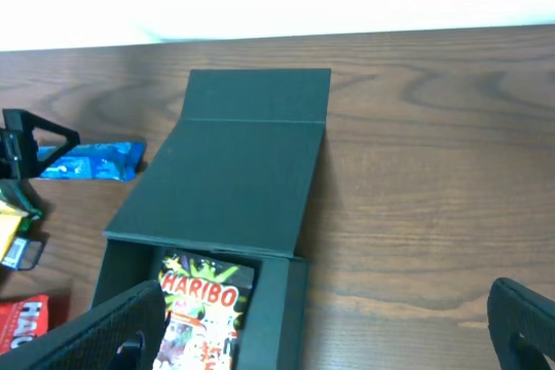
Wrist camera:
Query: Would the gripper still be short of the blue packet after advancing 20 inches in the direction it points?
Result: no
Query: how far left or right do the fingers have to go to be in line with the blue packet
No need to be exact.
Result: 11 inches left
